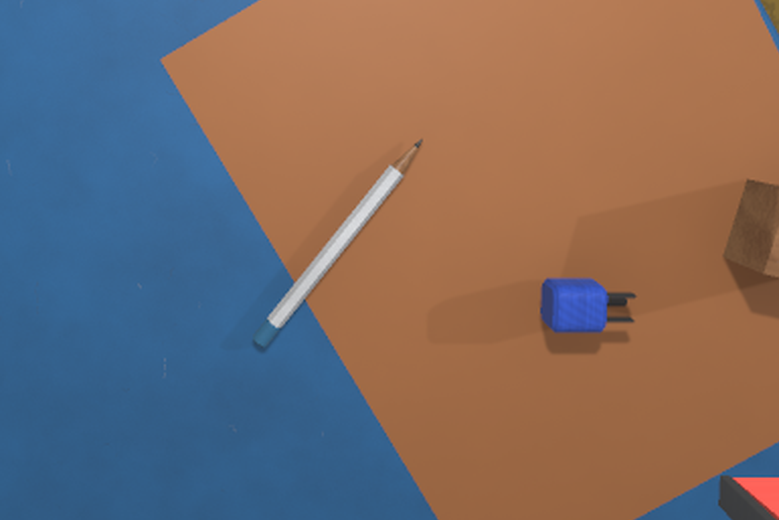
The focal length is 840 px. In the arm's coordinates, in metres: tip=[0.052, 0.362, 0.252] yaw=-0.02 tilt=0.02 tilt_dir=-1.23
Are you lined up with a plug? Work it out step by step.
Plug: pixel (579, 304)
Going straight down, the gripper lands at: (335, 206)
Error right in the image ≈ 0.117 m
Error up in the image ≈ -0.046 m
Image right, in the arm's axes = (cos(yaw), sin(yaw)) = (cos(-0.02), sin(-0.02)) = (1.000, -0.020)
Image up, in the arm's axes = (-sin(yaw), cos(yaw)) = (0.020, 1.000)
Move = error right * image right + error up * image up = 0.117 * (1.000, -0.020) + (-0.046) * (0.020, 1.000) = (0.116, -0.048) m
Target = tip + move = (0.052, 0.362) + (0.116, -0.048) = (0.168, 0.314) m
Length of the move = sqrt(0.116^2 + (-0.048)^2) = 0.126 m
Lined up (within 0.02 m)? 0.126 >= 0.02, so no
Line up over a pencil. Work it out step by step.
Pencil: pixel (334, 247)
Going straight down, the gripper lands at: (335, 206)
Error right in the image ≈ -0.001 m
Error up in the image ≈ -0.020 m
Image right, in the arm's axes = (cos(yaw), sin(yaw)) = (cos(-0.02), sin(-0.02)) = (1.000, -0.020)
Image up, in the arm's axes = (-sin(yaw), cos(yaw)) = (0.020, 1.000)
Move = error right * image right + error up * image up = -0.001 * (1.000, -0.020) + (-0.020) * (0.020, 1.000) = (-0.001, -0.020) m
Target = tip + move = (0.052, 0.362) + (-0.001, -0.020) = (0.051, 0.342) m
Length of the move = sqrt((-0.001)^2 + (-0.020)^2) = 0.02002 m
Already lined up (within 0.02 m)? 0.02002 >= 0.02, so no
